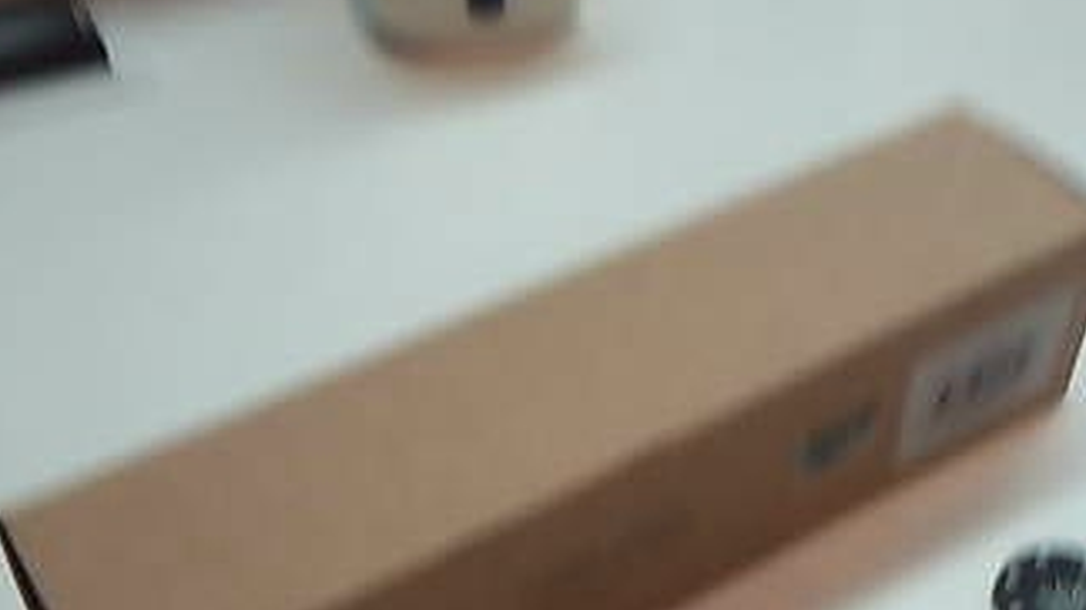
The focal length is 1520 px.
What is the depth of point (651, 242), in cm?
40.3
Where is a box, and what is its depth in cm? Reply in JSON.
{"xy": [313, 581], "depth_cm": 32.8}
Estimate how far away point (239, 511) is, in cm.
34.0
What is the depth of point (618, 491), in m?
0.358
